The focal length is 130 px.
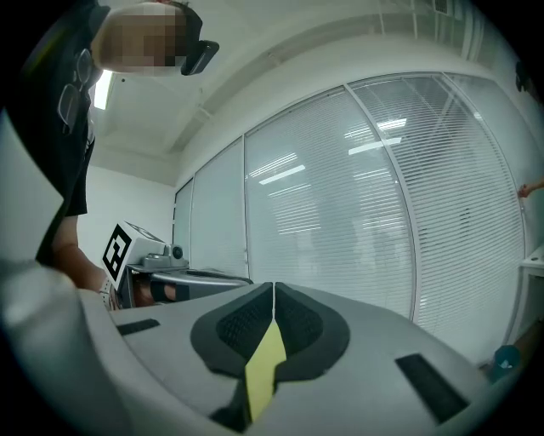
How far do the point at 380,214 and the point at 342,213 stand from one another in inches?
7.96

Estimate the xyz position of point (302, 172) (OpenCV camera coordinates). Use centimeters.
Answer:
(19.1, -31.5, 82.8)

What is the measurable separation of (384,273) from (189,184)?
2537 mm

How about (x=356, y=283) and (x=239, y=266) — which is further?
(x=239, y=266)

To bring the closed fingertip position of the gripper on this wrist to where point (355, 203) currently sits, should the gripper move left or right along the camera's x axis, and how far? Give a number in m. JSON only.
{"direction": "right", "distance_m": 0.457}

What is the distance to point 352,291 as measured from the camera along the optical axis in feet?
1.93

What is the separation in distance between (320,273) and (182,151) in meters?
3.52

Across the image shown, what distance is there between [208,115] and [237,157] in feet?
3.85

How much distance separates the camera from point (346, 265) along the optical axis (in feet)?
2.06

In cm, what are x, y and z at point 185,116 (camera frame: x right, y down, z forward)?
(-147.5, -172.0, 155.1)

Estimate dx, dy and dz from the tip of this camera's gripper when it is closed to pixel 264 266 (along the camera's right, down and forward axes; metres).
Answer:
(-0.060, 0.290, 0.797)

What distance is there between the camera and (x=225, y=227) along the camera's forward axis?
3.831 ft

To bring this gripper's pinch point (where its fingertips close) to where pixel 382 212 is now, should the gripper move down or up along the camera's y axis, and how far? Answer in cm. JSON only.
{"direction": "up", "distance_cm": 8.7}

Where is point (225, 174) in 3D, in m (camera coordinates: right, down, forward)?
(-0.515, -0.470, 1.284)

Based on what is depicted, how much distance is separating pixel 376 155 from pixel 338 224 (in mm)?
468

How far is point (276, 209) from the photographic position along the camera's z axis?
905 mm

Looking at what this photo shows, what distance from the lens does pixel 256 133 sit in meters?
1.13

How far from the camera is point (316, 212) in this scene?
0.75 meters

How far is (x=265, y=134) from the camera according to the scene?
1056 mm

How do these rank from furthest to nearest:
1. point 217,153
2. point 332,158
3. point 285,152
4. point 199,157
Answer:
point 199,157 > point 217,153 > point 285,152 > point 332,158

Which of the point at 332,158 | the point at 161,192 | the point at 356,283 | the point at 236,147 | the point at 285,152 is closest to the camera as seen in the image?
the point at 356,283

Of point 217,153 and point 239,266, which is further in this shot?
point 217,153

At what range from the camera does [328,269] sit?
676 mm

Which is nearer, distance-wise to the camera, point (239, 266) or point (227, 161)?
point (239, 266)

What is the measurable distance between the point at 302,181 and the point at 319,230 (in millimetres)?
336

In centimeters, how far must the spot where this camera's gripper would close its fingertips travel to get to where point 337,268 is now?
69.1

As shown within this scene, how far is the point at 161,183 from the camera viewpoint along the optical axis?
2024 millimetres
